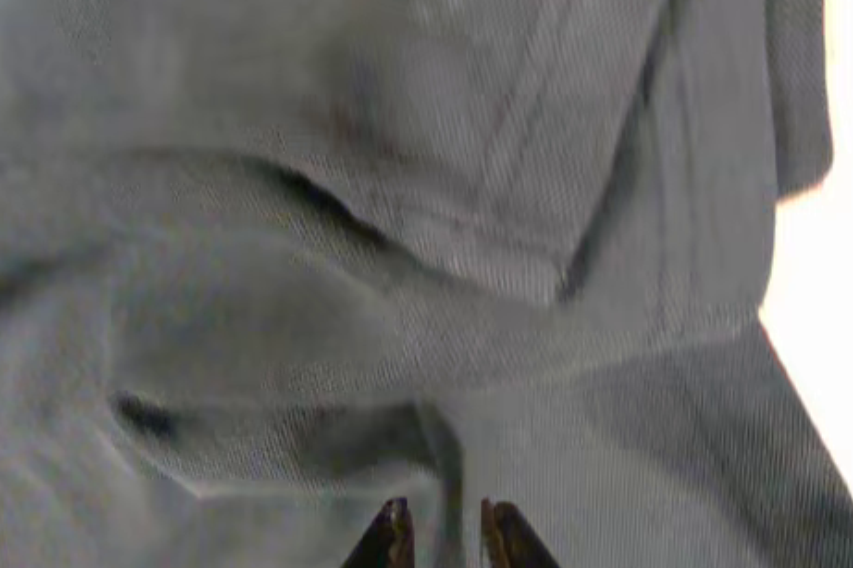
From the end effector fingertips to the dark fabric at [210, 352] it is 3.2 inches.
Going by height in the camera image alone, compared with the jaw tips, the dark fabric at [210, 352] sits higher.
